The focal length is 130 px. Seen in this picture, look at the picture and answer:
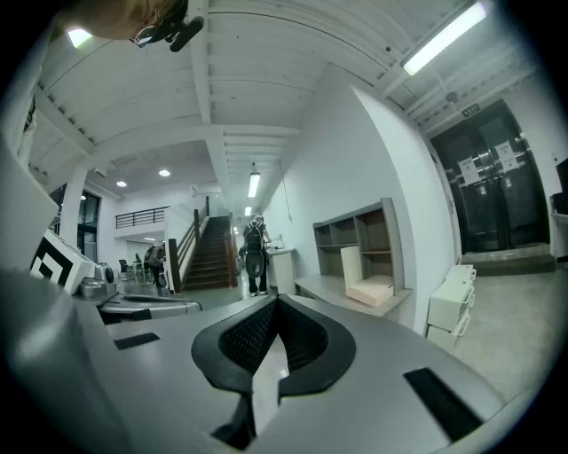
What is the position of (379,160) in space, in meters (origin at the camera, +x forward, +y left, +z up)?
(0.753, -0.665, 0.469)

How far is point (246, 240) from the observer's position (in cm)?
212.4

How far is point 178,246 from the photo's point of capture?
2.68 metres

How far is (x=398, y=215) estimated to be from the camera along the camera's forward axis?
698 millimetres

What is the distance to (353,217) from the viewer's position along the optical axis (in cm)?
92.7

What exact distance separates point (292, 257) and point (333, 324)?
2405 mm

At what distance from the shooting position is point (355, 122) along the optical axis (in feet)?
2.78

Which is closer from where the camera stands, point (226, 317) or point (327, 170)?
point (226, 317)

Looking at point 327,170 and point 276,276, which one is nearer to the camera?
point 327,170

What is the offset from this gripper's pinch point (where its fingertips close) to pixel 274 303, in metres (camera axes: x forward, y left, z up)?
(-0.006, 0.000, -0.009)

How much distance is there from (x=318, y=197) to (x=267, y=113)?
4.349 feet

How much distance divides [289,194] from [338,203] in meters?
1.14

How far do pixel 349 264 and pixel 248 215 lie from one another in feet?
10.88

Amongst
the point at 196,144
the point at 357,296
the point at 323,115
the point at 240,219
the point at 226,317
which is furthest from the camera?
the point at 240,219

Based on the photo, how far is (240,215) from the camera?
12.188 feet

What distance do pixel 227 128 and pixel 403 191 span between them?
190.0 centimetres

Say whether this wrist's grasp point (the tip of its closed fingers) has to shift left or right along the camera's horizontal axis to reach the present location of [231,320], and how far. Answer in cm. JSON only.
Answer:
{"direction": "left", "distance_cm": 2.3}

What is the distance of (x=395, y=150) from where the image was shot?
640 mm

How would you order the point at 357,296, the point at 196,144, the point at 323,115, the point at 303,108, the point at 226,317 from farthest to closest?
the point at 196,144, the point at 303,108, the point at 323,115, the point at 357,296, the point at 226,317

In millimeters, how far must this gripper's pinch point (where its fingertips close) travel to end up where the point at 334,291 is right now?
1030

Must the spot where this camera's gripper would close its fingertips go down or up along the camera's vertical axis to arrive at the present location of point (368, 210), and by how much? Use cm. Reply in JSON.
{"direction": "up", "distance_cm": 16.8}

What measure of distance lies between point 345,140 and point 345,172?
0.942 ft

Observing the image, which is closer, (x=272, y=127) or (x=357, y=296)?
(x=357, y=296)

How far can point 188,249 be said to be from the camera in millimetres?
3095

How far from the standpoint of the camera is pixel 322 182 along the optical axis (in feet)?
4.56

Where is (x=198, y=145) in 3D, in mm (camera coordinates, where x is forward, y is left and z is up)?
(2185, 1710, 1651)

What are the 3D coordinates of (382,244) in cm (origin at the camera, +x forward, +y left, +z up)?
(82.2, -70.9, -11.9)
